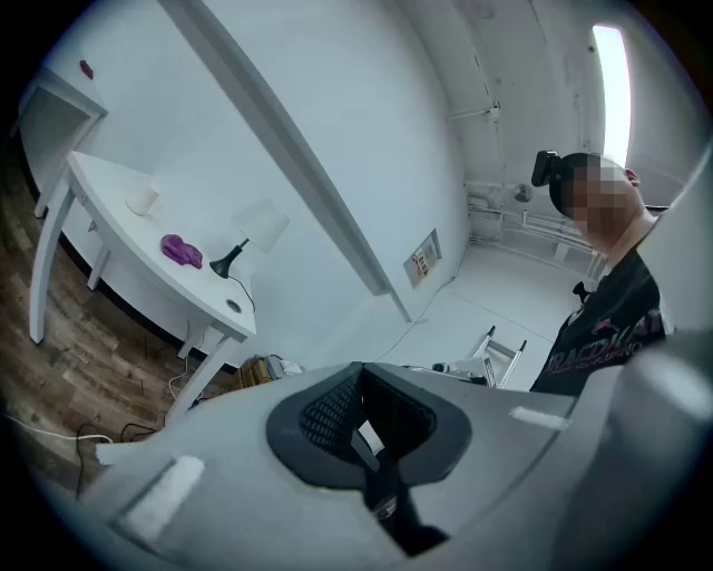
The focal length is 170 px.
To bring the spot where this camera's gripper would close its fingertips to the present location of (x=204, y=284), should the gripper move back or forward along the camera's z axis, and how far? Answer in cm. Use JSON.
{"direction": "forward", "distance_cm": 31.0}

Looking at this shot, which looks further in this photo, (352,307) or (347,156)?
(352,307)

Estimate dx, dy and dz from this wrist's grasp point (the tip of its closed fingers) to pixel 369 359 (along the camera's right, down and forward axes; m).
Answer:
(0.108, 0.852, 1.752)

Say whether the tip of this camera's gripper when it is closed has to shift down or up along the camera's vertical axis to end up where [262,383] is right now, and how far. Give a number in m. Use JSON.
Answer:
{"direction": "down", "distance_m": 0.585}

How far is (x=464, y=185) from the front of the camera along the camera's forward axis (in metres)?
1.699

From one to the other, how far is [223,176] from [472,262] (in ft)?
9.193

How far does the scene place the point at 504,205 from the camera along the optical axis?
152.6cm

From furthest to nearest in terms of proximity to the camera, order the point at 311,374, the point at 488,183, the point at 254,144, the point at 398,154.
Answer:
the point at 488,183 → the point at 398,154 → the point at 254,144 → the point at 311,374

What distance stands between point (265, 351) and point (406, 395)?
1381 mm

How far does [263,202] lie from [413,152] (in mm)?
1220

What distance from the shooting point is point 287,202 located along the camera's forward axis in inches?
35.37

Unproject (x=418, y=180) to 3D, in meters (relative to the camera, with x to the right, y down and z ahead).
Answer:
(0.493, -0.854, 1.247)

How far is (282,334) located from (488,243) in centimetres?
277.1

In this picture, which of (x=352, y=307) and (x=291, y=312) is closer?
(x=291, y=312)

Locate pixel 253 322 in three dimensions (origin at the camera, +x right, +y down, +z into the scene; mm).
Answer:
(-370, 143, 525)

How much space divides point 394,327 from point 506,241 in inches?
75.59

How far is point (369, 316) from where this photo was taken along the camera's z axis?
63.87 inches

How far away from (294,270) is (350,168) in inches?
28.67

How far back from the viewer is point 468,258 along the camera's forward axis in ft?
7.341

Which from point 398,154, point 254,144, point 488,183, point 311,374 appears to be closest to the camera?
point 311,374

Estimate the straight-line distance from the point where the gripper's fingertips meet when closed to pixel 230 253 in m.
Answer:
0.730

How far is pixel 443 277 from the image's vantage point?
2067mm

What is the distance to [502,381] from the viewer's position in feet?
3.450

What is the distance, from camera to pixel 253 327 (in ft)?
1.647

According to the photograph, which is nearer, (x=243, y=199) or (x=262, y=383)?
(x=243, y=199)

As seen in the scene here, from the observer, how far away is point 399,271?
147.5 centimetres

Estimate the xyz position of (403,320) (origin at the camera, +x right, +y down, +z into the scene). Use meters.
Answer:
(0.536, 0.466, 1.969)
